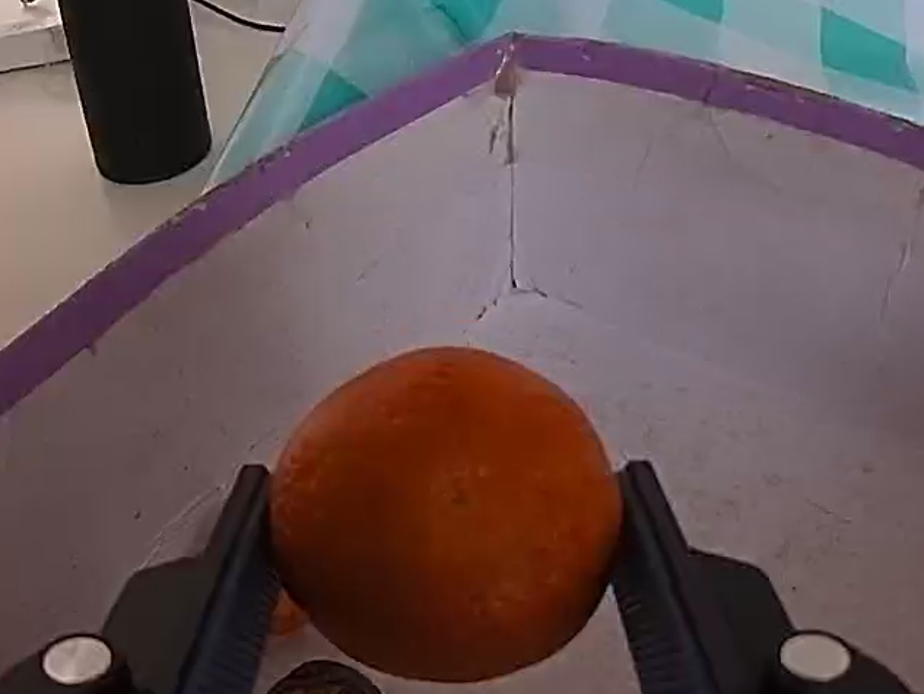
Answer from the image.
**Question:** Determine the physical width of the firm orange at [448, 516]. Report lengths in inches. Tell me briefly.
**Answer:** For the firm orange at [448, 516], the width is 1.7in.

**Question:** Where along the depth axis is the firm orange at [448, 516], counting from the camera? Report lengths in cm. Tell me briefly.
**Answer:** The distance between the lens and the firm orange at [448, 516] is 9.8cm.

